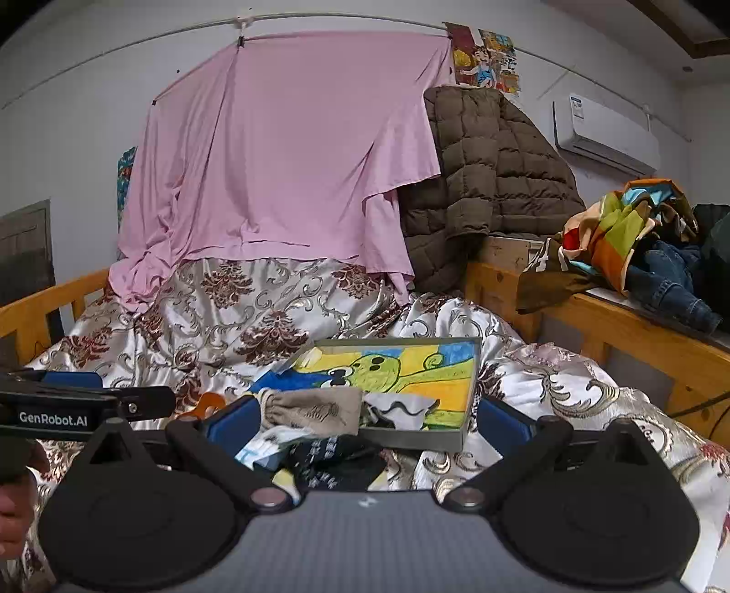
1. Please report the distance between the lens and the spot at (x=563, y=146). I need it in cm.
About 130.8 centimeters.
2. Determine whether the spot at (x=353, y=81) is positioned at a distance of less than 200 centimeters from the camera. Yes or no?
Yes.
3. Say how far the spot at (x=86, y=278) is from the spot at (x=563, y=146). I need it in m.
About 2.002 meters.
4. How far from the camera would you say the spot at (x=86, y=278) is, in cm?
About 72.3 centimeters.
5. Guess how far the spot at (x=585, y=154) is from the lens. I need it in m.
About 1.331 meters.
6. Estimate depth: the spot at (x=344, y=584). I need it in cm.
About 3.4 centimeters.
